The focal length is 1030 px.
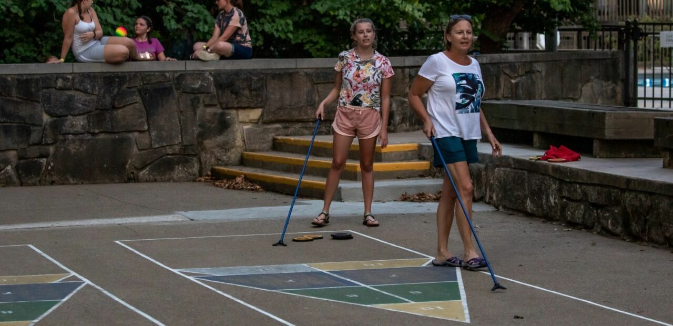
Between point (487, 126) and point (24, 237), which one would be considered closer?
point (487, 126)

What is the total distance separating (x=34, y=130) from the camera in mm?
12039

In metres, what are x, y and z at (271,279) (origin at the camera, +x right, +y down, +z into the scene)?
(-0.44, 0.79, 6.98)

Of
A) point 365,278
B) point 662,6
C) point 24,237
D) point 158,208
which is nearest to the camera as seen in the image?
point 365,278

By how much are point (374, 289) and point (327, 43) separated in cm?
846

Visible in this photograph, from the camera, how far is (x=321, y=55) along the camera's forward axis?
48.0ft

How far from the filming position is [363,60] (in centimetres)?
913

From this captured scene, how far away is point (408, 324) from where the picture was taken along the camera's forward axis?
577 centimetres

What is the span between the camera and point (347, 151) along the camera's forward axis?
30.3 feet

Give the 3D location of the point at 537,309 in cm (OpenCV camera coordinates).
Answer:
(119, 87, 609)

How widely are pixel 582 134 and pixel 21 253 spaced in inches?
208

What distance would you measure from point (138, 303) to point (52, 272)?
4.14 feet

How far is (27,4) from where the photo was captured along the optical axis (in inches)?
516

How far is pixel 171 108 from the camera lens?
41.4 ft

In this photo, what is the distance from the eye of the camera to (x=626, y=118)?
9.44 metres

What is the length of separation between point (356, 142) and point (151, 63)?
8.87 ft

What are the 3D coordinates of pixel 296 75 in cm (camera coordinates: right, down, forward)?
(-52, -112, 1323)

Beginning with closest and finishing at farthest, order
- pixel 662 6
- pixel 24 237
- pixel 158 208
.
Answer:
1. pixel 24 237
2. pixel 158 208
3. pixel 662 6

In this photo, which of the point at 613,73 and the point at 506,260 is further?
the point at 613,73

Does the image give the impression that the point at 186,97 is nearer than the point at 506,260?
No

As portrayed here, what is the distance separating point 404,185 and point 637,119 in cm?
261

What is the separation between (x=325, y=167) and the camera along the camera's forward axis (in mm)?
11719

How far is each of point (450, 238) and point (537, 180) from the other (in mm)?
1470
